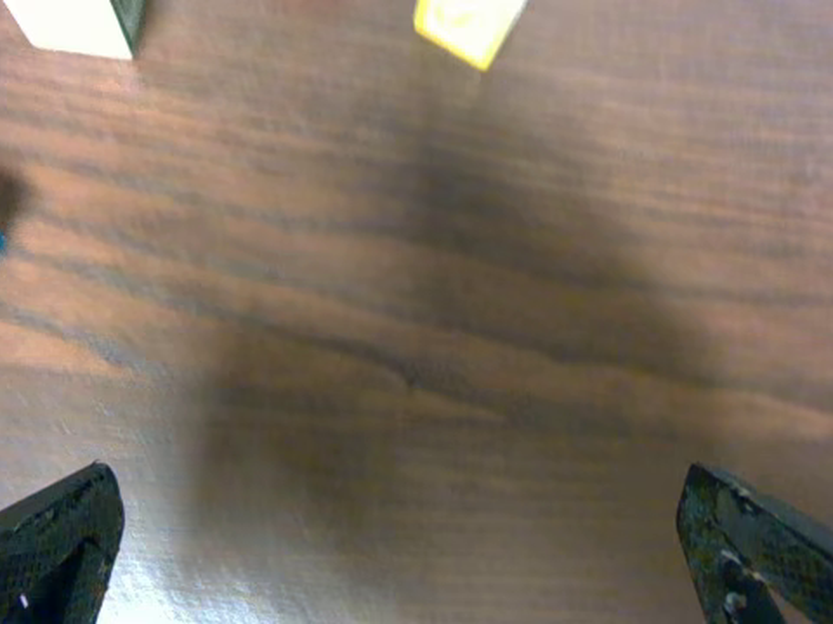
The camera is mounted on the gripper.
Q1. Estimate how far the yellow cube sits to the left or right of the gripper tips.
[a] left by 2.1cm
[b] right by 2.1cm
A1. [b]

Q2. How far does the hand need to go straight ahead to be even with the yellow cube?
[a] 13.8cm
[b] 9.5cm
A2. [a]

